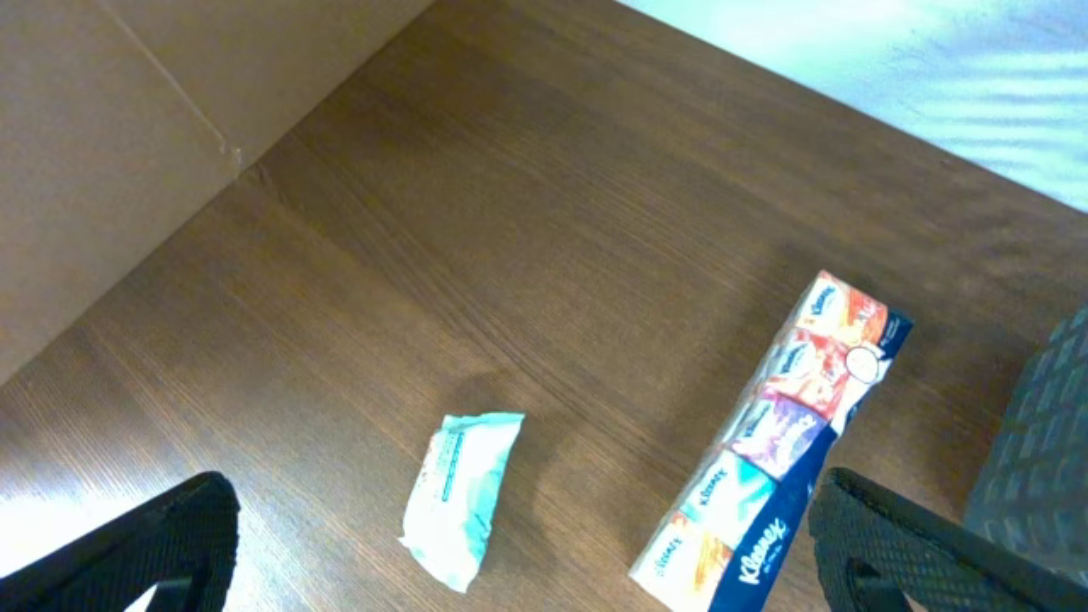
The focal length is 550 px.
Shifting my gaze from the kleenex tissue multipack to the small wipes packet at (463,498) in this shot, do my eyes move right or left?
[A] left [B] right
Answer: A
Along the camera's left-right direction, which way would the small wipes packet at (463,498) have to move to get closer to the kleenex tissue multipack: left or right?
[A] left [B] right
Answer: B
